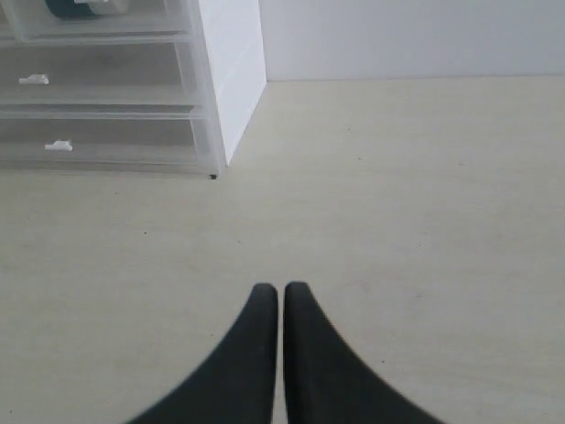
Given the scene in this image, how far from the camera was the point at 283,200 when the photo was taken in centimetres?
43.4

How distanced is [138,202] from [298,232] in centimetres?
16.9

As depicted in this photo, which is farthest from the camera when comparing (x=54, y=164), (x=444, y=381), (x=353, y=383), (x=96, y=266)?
(x=54, y=164)

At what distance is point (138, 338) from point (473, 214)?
28.9cm

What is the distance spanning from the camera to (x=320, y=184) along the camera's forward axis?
0.449 m

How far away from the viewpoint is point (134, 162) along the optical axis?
491 millimetres

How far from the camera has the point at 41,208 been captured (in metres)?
0.457

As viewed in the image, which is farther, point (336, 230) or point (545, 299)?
point (336, 230)

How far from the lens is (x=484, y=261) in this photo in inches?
13.83

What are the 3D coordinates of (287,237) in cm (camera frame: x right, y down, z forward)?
(0.4, 2.2, 39.1)

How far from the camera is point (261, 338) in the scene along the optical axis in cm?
8.9

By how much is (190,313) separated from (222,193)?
149 mm

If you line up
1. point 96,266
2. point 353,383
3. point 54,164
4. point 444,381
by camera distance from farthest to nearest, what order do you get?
point 54,164 > point 96,266 > point 444,381 > point 353,383

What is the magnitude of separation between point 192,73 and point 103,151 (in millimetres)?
145

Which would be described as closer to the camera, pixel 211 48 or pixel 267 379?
pixel 267 379

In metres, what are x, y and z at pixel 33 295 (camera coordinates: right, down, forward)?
(-0.197, 0.066, 0.364)

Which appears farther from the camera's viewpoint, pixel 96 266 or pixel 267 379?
pixel 96 266

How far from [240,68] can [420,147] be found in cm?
22.9

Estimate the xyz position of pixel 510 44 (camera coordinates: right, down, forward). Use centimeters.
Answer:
(29.7, -21.9, 58.4)

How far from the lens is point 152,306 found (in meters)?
0.344

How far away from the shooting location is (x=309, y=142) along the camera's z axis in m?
0.516

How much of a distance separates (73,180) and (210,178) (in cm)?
15.0

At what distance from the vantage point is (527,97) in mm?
559
